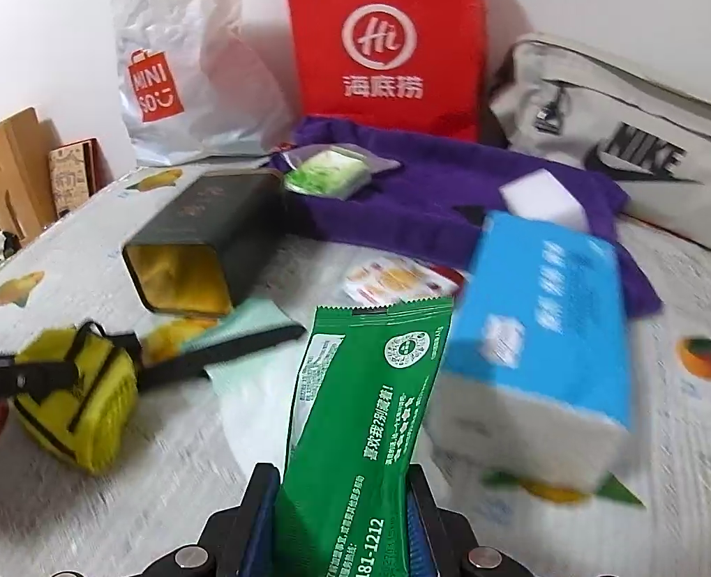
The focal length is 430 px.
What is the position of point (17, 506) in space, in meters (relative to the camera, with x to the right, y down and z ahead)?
(-0.191, 0.112, 0.162)

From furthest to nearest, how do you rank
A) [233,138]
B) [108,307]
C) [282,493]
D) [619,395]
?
[233,138]
[108,307]
[619,395]
[282,493]

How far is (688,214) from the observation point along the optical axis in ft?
1.21

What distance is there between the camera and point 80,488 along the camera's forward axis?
17.5 centimetres

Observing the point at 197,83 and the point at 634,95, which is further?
the point at 197,83

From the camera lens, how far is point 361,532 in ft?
0.31

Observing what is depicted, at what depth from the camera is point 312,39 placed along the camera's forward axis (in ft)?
1.56

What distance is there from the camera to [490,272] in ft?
0.71

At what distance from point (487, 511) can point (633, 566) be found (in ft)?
0.26

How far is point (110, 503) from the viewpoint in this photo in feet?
0.56

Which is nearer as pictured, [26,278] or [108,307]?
[108,307]

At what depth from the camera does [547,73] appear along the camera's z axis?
0.41m

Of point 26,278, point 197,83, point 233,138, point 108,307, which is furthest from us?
point 233,138

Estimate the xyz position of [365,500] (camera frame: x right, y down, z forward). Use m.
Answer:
(0.003, 0.055, 0.102)

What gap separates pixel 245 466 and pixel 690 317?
343 mm

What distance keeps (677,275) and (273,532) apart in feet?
1.31

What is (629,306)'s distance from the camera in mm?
265

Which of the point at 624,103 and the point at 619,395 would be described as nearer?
the point at 619,395

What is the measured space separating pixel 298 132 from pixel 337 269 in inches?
10.24

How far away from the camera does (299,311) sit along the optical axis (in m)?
0.29

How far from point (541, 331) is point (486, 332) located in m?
0.03

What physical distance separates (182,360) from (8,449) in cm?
13.7

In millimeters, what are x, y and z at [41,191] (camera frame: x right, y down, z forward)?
(-736, -270, 813)
